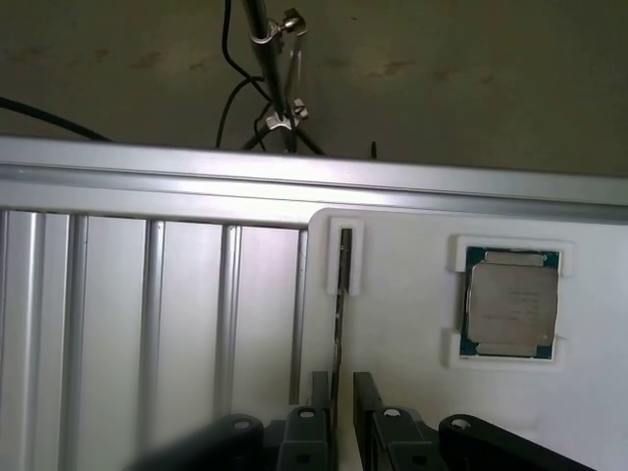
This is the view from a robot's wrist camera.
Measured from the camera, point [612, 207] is twenty centimetres away.
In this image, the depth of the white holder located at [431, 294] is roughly nineteen centimetres.
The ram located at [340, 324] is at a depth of nineteen centimetres.
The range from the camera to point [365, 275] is nineteen centimetres.
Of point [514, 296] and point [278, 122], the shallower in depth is point [514, 296].
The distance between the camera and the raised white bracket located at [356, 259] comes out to eighteen centimetres.
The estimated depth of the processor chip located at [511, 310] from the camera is eighteen centimetres.
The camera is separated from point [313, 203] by twenty centimetres.
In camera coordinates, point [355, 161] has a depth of twenty centimetres.
